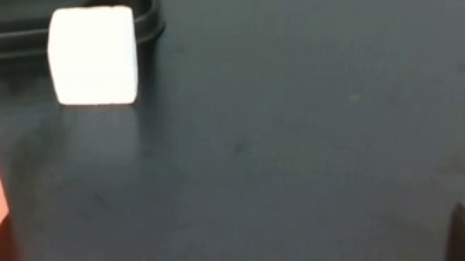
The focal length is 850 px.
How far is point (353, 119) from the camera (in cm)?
32.6
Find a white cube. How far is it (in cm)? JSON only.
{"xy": [92, 58], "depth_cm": 31.9}
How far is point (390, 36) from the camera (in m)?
0.36
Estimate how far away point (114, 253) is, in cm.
28.1
